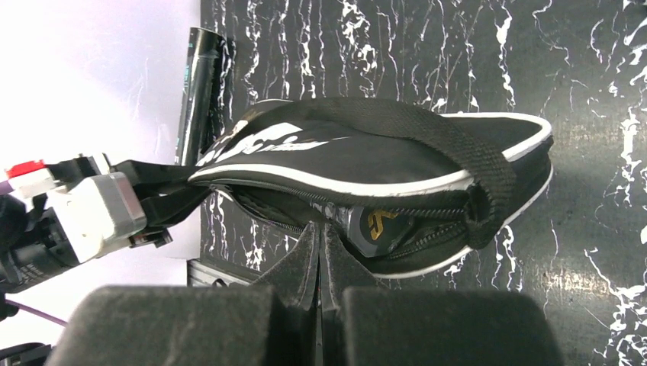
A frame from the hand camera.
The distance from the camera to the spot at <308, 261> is 3.8 in.
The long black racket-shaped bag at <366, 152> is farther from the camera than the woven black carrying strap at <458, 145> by 1.0 in.
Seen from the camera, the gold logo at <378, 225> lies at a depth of 5.6 in.
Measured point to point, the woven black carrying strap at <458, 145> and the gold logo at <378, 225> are 1.8 in apart.
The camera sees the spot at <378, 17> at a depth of 18.8 in.
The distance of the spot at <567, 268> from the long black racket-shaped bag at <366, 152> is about 12.2 in.
